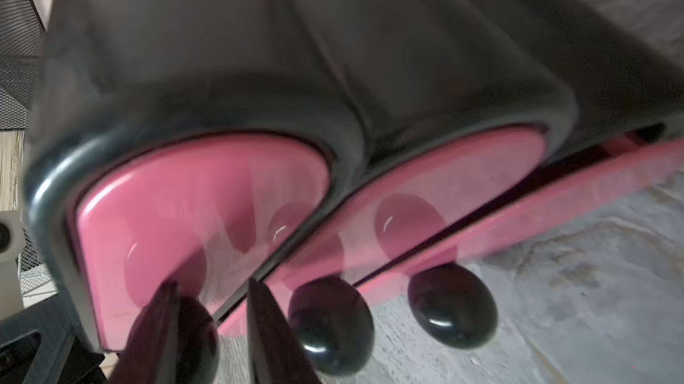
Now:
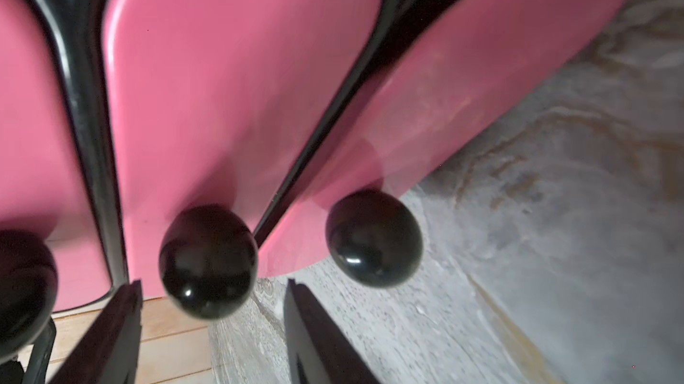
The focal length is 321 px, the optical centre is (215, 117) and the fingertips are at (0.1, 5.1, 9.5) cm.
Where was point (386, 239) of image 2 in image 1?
[464, 308]
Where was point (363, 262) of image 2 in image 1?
[452, 329]
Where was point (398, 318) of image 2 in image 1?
[450, 365]
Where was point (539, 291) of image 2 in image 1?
[594, 360]
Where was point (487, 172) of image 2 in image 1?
[547, 256]
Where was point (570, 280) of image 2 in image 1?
[623, 355]
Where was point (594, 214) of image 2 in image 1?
[645, 306]
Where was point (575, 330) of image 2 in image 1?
out of view
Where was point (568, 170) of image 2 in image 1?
[623, 268]
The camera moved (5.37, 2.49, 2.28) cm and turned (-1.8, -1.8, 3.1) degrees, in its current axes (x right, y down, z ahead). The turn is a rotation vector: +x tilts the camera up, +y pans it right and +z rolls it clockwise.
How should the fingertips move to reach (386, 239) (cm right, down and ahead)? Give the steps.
Match in image 1: (464, 308)
Lens distortion: small
Without the rotation = (464, 308) rotated by (1.8, 1.8, -3.1) degrees = (486, 285)
Disparity in x = 486 − 386 = 100 px
Pixels from centre = 486 − 215 = 271 px
Depth = (focal length × move right − pixels from centre × move ahead) / disparity = (321 × 5.37 − 271 × 2.28) / 100 = (1723.77 − 617.88) / 100 = 1105.89 / 100 = 11.1 cm
Right of the camera ≈ 6.0 cm
Down from the camera ≈ 3.9 cm
From the fingertips = (right, down, depth) − fingertips = (6.0, 3.9, 11.1) − (0.1, 5.1, 9.5) = (5.9, -1.2, 1.6) cm
Is that point where the fingertips would close? no
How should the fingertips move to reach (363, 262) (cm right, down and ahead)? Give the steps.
Match in image 1: (452, 329)
Lens distortion: small
Without the rotation = (452, 329) rotated by (1.8, 1.8, -3.1) degrees = (474, 306)
Disparity in x = 474 − 363 = 111 px
Pixels from centre = 474 − 215 = 259 px
Depth = (focal length × move right − pixels from centre × move ahead) / disparity = (321 × 5.37 − 259 × 2.28) / 111 = (1723.77 − 590.52) / 111 = 1133.25 / 111 = 10.2 cm
Right of the camera ≈ 4.7 cm
Down from the camera ≈ 4.3 cm
From the fingertips = (right, down, depth) − fingertips = (4.7, 4.3, 10.2) − (0.1, 5.1, 9.5) = (4.6, -0.8, 0.7) cm
Is that point where the fingertips would close? maybe
